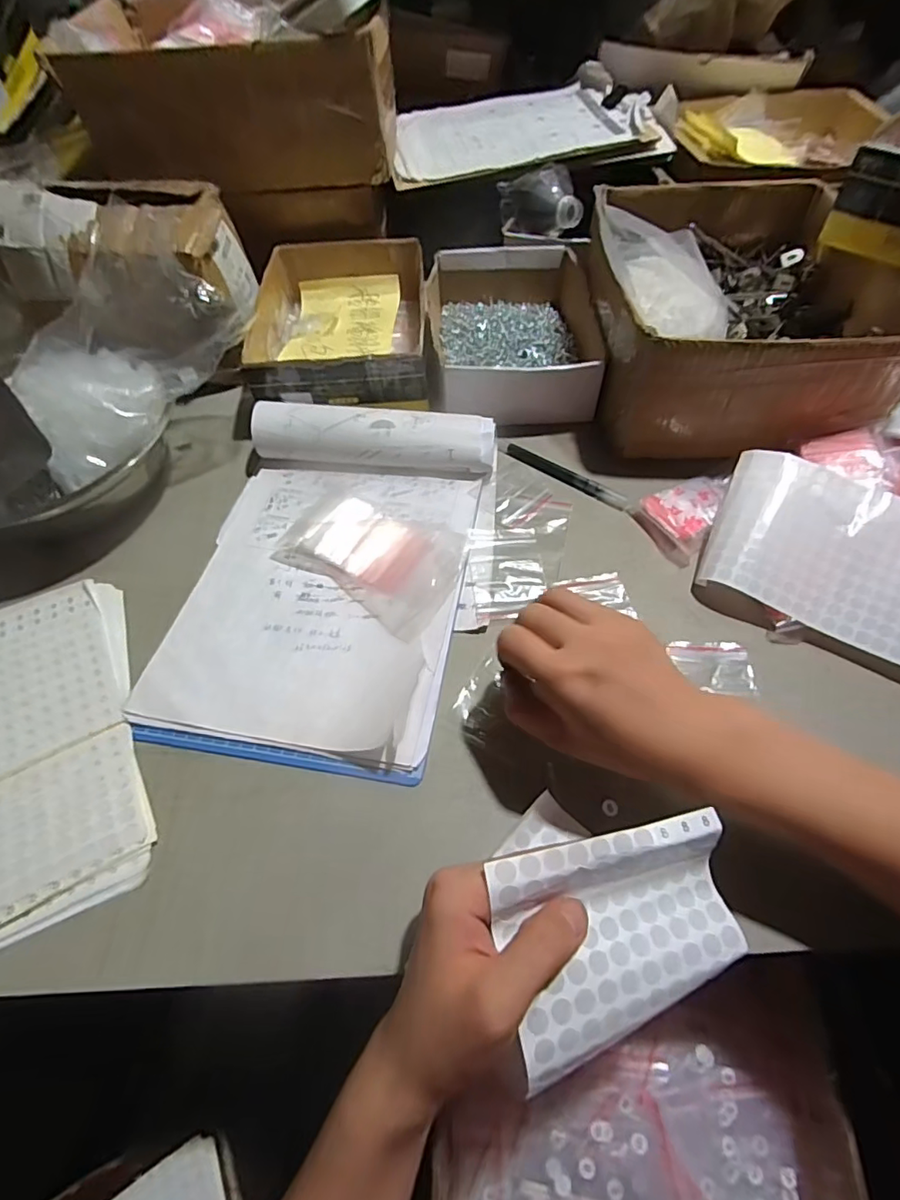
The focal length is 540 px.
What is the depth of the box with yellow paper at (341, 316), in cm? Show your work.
Edges: (243, 341), (424, 341)
Actual size ≈ 19.9 cm
Apparent size = 424 − 243 = 181 px
Distance from the camera = focal length × actual size ÷ apparent size = 540 × 19.9 ÷ 181 = 59.4 cm
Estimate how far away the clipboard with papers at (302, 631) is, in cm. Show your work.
Edges: (350, 407), (271, 762)
Actual size ≈ 29.0 cm
Apparent size = √((350 − 271)² + (762 − 407)²) = 364 px
Distance from the camera = focal length × actual size ÷ apparent size = 540 × 29.0 ÷ 364 = 43.0 cm
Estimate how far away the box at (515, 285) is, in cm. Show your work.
Edges: (515, 246), (515, 429)
Actual size ≈ 19.9 cm
Apparent size = 429 − 246 = 183 px
Distance from the camera = focal length × actual size ÷ apparent size = 540 × 19.9 ÷ 183 = 58.7 cm
